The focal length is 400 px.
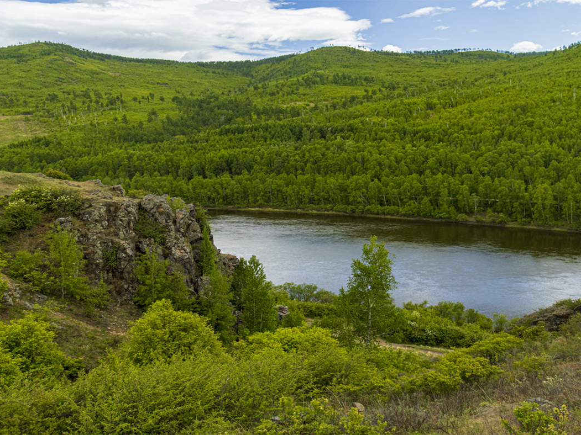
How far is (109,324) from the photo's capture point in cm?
2540

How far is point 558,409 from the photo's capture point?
867 cm

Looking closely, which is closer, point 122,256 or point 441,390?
point 441,390

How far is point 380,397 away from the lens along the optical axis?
44.6 feet

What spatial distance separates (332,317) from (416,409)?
18542 mm

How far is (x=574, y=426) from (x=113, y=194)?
127 ft

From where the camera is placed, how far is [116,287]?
97.7ft

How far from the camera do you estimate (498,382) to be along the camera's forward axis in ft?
47.0

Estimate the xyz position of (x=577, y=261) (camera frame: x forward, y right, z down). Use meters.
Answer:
(63.27, 45.40, 7.07)

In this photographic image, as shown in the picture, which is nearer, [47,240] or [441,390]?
[441,390]

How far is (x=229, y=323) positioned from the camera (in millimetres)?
30735

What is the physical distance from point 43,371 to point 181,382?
6.40m

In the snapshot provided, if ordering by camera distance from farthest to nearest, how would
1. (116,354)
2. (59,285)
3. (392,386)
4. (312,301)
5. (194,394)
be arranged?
(312,301) > (59,285) > (116,354) > (392,386) > (194,394)

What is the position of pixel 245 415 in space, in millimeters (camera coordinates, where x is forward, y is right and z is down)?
(12055, -1382, 6031)

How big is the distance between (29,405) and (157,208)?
83.4 feet

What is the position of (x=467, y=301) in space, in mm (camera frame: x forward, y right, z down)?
(50865, 22556, 10708)

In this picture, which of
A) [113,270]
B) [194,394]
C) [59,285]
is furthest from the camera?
[113,270]

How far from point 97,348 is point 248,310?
43.2 ft

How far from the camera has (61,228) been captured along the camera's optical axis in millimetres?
29435

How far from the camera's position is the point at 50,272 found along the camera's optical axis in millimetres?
26489

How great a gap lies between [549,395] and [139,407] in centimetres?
1185

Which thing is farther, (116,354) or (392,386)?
(116,354)

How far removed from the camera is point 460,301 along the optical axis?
50355 millimetres
